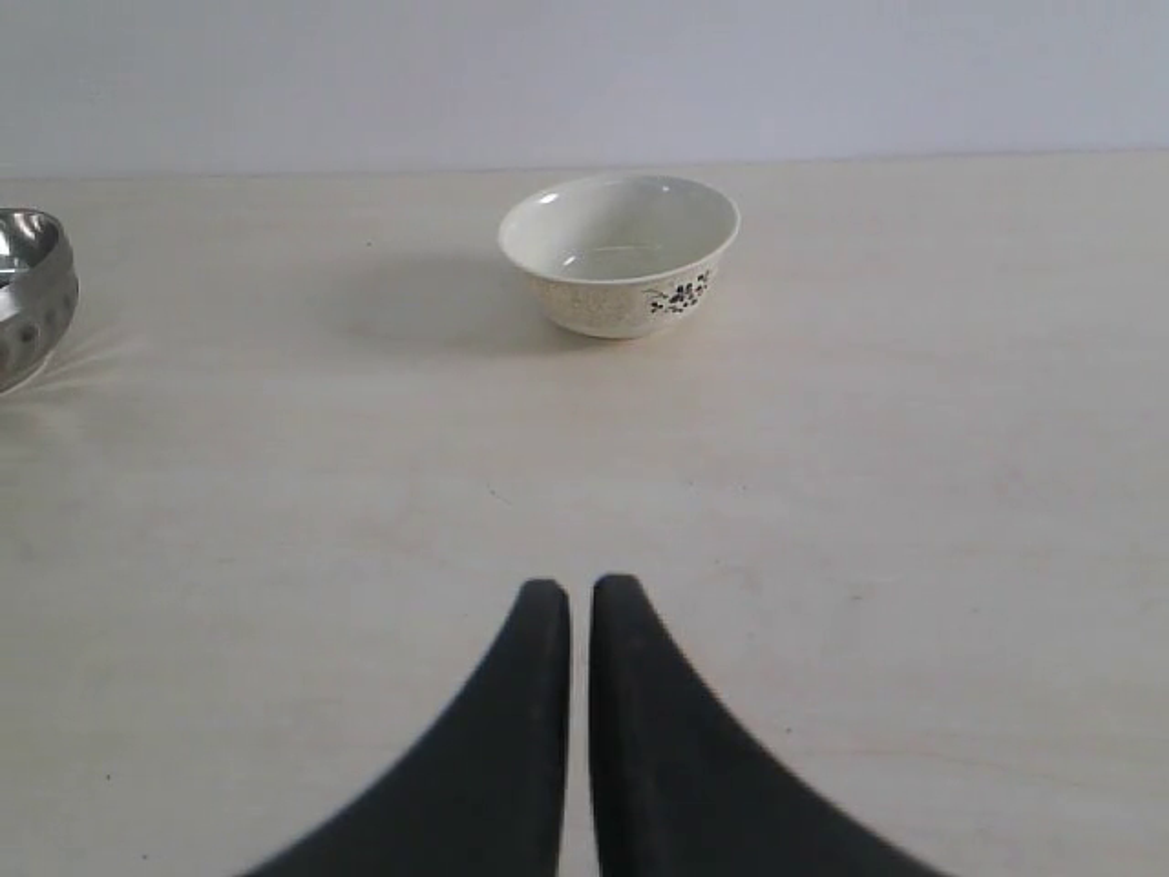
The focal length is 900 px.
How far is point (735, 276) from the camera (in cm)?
52.8
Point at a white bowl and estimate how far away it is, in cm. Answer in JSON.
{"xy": [618, 254], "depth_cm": 52.4}
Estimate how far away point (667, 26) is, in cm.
60.6
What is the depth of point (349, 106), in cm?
67.1
